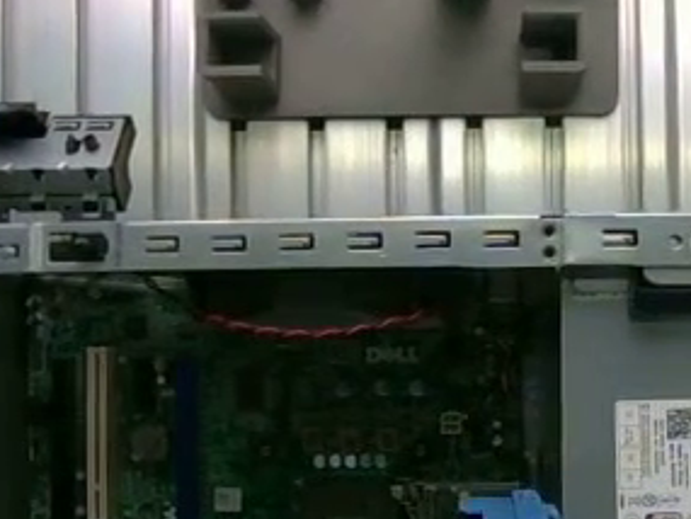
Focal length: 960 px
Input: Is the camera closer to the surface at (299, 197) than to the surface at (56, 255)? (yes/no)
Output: No.
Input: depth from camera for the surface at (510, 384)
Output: 17.7 inches.
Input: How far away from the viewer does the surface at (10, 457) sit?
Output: 18.4 inches.
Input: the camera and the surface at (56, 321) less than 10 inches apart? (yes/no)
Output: No.
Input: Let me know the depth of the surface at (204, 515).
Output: 18.4 inches.
